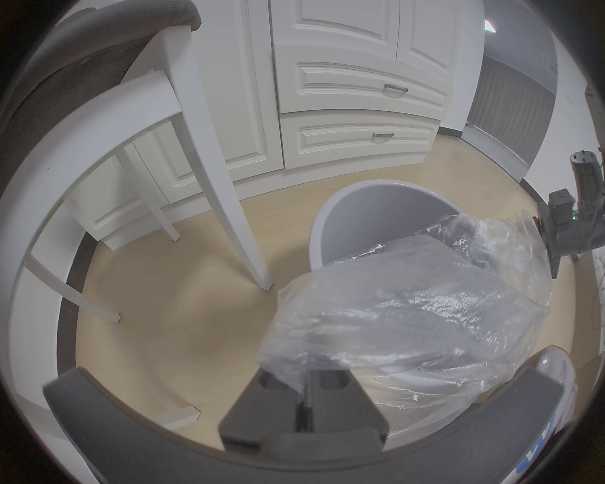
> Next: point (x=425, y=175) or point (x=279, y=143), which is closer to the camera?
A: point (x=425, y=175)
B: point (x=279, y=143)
B: point (x=279, y=143)
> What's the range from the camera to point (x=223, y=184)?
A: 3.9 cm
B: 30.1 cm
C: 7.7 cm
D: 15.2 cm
D: 15.2 cm
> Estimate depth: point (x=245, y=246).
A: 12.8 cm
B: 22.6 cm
B: 22.6 cm
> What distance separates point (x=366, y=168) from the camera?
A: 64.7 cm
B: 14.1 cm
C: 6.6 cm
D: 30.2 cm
A: 64.7 cm
